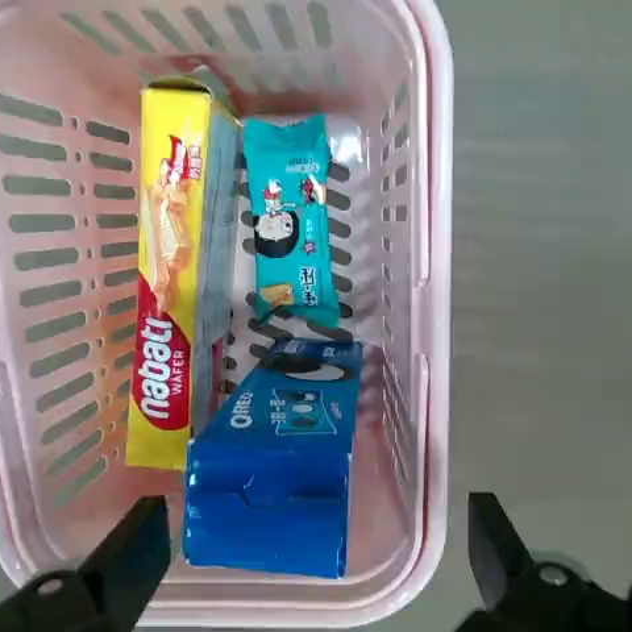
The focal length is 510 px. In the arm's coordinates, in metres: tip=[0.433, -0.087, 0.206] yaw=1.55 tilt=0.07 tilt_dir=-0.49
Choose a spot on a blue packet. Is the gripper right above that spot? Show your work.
Blue packet: pixel (271, 460)
Spot straight below the gripper: (331, 444)
Gap right in the picture: about -0.021 m
Gap up in the picture: about -0.002 m
Picture right, in the arm's axes = (cos(yaw), sin(yaw)) = (cos(1.55), sin(1.55)) = (0.021, 1.000)
Picture up, in the arm's axes = (-sin(yaw), cos(yaw)) = (-1.000, 0.021)
Move = gap right * picture right + gap up * picture up = -0.021 * (0.021, 1.000) + (-0.002) * (-1.000, 0.021) = (0.002, -0.021) m
New position = tip + move = (0.433, -0.087) + (0.002, -0.021) = (0.435, -0.108) m
Length of the move = sqrt(0.002^2 + (-0.021)^2) = 0.021 m
Lined up (within 0.02 m)? 0.021 >= 0.02, so no
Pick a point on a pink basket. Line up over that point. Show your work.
Pink basket: pixel (40, 78)
Spot straight below the gripper: (331, 444)
Gap right in the picture: about -0.134 m
Gap up in the picture: about 0.148 m
Picture right, in the arm's axes = (cos(yaw), sin(yaw)) = (cos(1.55), sin(1.55)) = (0.021, 1.000)
Picture up, in the arm's axes = (-sin(yaw), cos(yaw)) = (-1.000, 0.021)
Move = gap right * picture right + gap up * picture up = -0.134 * (0.021, 1.000) + 0.148 * (-1.000, 0.021) = (-0.151, -0.131) m
New position = tip + move = (0.433, -0.087) + (-0.151, -0.131) = (0.282, -0.218) m
Length of the move = sqrt((-0.151)^2 + (-0.131)^2) = 0.200 m
Lined up already (within 0.02 m)? 0.200 >= 0.02, so no
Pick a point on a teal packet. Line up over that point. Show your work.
Teal packet: pixel (286, 157)
Spot straight below the gripper: (331, 444)
Gap right in the picture: about -0.035 m
Gap up in the picture: about 0.121 m
Picture right, in the arm's axes = (cos(yaw), sin(yaw)) = (cos(1.55), sin(1.55)) = (0.021, 1.000)
Picture up, in the arm's axes = (-sin(yaw), cos(yaw)) = (-1.000, 0.021)
Move = gap right * picture right + gap up * picture up = -0.035 * (0.021, 1.000) + 0.121 * (-1.000, 0.021) = (-0.122, -0.032) m
New position = tip + move = (0.433, -0.087) + (-0.122, -0.032) = (0.311, -0.119) m
Length of the move = sqrt((-0.122)^2 + (-0.032)^2) = 0.126 m
Lined up already (within 0.02 m)? 0.126 >= 0.02, so no
